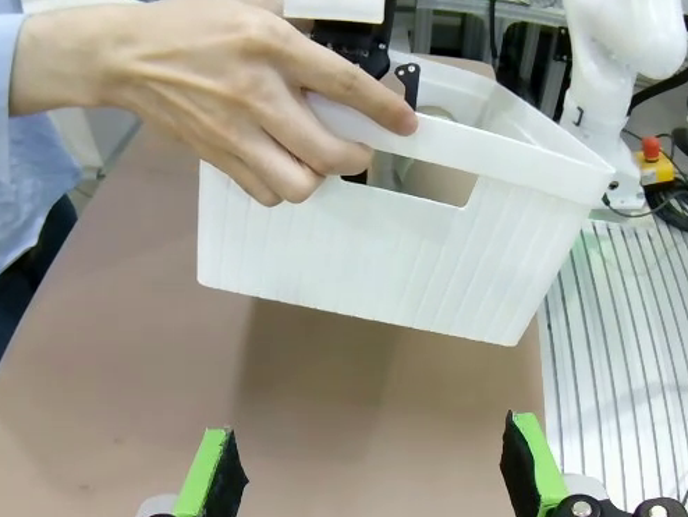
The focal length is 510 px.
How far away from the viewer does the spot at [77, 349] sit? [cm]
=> It's about 50.2 centimeters away.
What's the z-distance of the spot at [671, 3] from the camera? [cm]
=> Estimated at 55.2 centimeters.
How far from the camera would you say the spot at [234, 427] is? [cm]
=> 45.1 centimeters.
